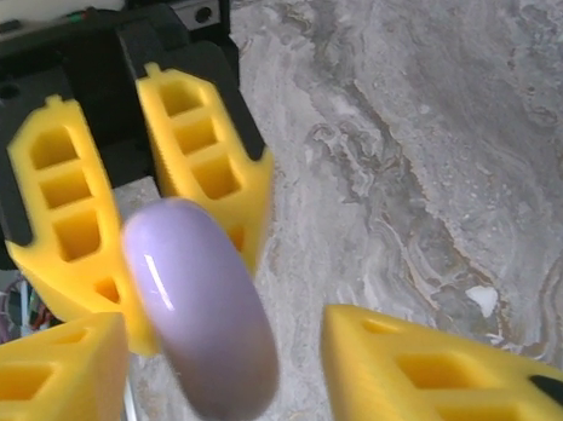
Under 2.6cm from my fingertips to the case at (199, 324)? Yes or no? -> yes
